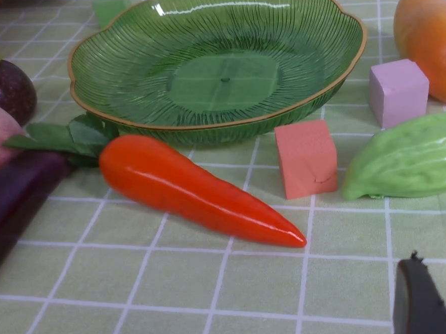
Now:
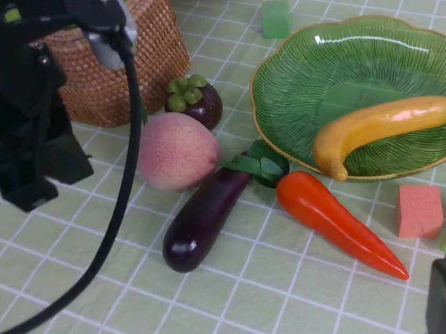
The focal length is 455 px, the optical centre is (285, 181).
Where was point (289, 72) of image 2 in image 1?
[128, 49]
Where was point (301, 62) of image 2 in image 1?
[146, 42]
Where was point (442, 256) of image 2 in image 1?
[347, 209]
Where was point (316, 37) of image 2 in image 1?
[157, 9]
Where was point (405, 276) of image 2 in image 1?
[301, 242]
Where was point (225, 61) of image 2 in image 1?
[50, 59]
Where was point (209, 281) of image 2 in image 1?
out of view
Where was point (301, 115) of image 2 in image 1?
[148, 93]
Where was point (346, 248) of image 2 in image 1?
[212, 220]
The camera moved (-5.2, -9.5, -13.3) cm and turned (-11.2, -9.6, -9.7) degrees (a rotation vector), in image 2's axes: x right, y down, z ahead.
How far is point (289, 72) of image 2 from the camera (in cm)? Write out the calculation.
In image 1: (128, 49)
Lens distortion: small
Without the rotation = (128, 49) rotated by (11.2, 9.6, 9.7) degrees = (233, -67)
Shift in y = -67 - 72 = -139 px
Pixels from centre = -67 - 181 = -248 px
Depth = (focal length * move down - pixels from centre * move ahead) / shift = (455 * (-9.5) - (-248) * (-13.3)) / (-139) = (-4322.5 - 3298.4) / (-139) = -7620.9 / (-139) = 54.8 cm
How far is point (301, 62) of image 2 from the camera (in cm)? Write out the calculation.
In image 1: (146, 42)
Lens distortion: small
Without the rotation = (146, 42) rotated by (11.2, 9.6, 9.7) degrees = (252, -73)
Shift in y = -73 - 62 = -135 px
Pixels from centre = -73 - 181 = -254 px
Depth = (focal length * move down - pixels from centre * move ahead) / shift = (455 * (-9.5) - (-254) * (-13.3)) / (-135) = (-4322.5 - 3378.2) / (-135) = -7700.7 / (-135) = 57.0 cm
